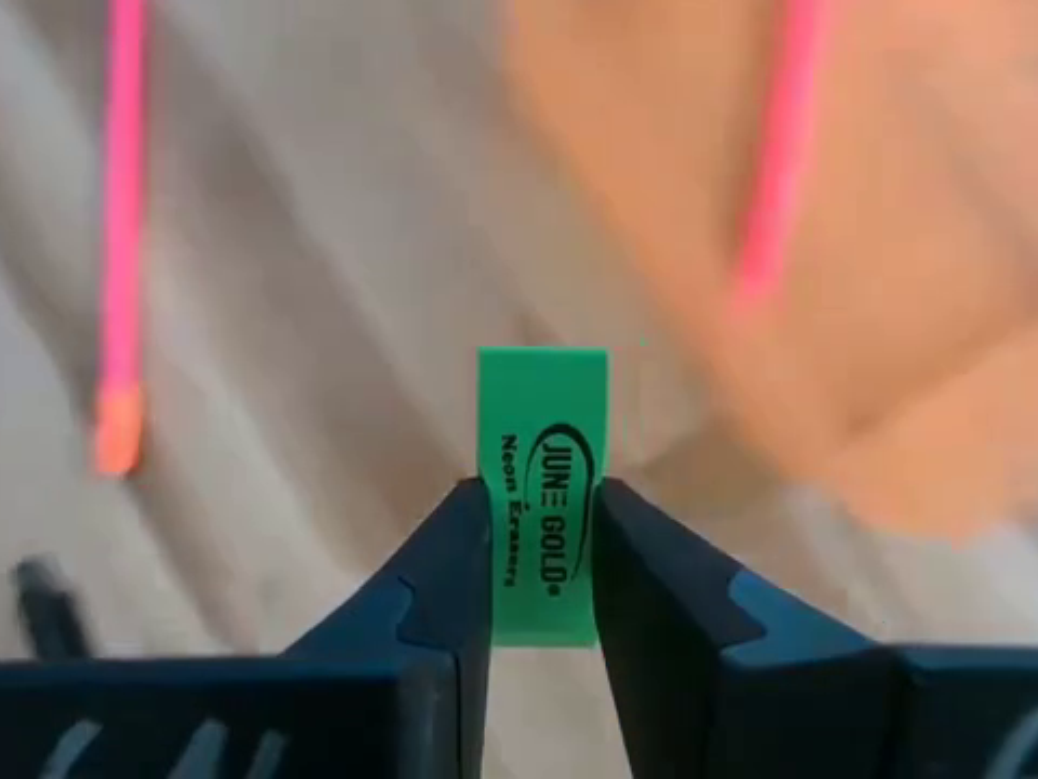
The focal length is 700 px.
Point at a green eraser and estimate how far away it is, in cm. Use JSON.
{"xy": [546, 526], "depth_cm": 10.1}
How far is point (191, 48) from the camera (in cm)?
21.8
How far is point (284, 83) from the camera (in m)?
0.218
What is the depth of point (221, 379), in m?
0.210
